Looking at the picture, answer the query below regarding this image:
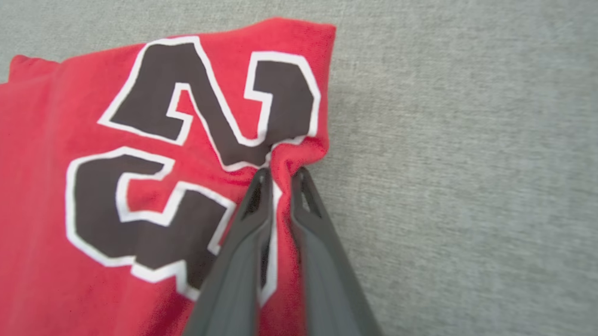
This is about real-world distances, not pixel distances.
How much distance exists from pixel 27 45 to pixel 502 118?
0.319 meters

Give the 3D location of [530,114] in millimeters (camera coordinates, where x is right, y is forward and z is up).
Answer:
(87, 117, 20)

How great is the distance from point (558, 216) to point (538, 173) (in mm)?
15

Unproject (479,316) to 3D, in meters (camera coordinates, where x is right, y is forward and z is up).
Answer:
(0.058, 0.102, -0.048)

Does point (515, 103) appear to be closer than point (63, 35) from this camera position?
Yes

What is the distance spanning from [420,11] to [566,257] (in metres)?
0.114

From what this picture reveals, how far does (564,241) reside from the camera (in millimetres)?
103

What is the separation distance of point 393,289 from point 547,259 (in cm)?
5.0

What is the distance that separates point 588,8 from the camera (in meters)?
0.126

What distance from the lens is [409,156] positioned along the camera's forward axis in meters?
0.120

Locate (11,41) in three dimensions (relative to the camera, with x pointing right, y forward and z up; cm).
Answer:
(-24.6, 21.7, 10.8)

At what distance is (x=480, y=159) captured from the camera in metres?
0.115

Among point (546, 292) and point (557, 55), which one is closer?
point (546, 292)

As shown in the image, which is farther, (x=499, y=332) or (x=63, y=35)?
(x=63, y=35)

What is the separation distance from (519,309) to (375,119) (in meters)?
0.081

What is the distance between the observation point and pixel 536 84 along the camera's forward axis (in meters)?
0.120

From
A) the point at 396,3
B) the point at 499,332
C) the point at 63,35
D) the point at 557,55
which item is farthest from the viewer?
the point at 63,35

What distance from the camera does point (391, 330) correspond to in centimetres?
10.6

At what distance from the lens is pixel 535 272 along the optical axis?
4.03 inches

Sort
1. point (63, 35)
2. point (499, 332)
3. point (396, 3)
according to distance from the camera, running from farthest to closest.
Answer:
point (63, 35) → point (396, 3) → point (499, 332)

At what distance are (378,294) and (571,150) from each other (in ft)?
0.281

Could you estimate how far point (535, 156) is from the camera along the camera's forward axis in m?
0.112

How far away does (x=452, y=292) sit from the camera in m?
0.105
